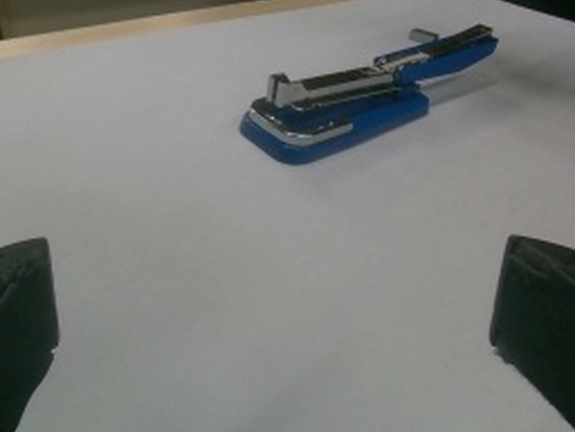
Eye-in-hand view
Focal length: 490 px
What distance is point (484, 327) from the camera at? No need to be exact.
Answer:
approximately 8 in
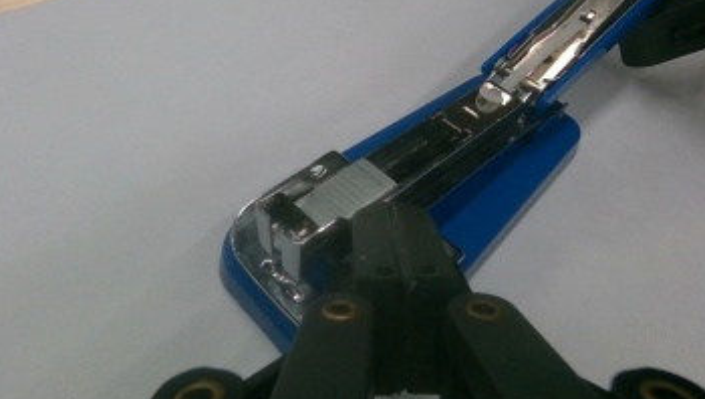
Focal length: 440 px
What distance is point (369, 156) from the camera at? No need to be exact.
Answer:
approximately 4 in
